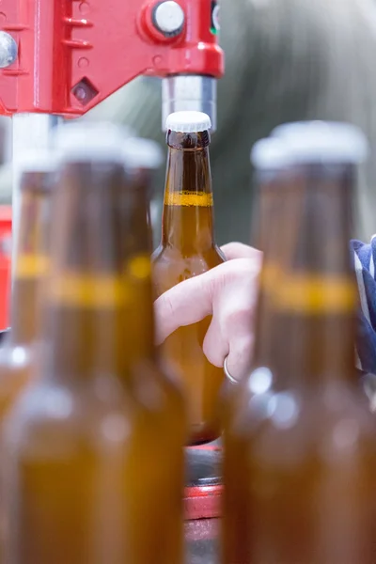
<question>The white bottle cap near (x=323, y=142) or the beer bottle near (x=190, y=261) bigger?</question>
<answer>beer bottle</answer>
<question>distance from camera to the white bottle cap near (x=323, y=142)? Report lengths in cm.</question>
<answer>37.9</answer>
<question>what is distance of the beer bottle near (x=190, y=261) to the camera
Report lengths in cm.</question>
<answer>66.3</answer>
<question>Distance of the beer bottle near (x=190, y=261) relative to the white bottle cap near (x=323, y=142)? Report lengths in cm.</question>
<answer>29.0</answer>
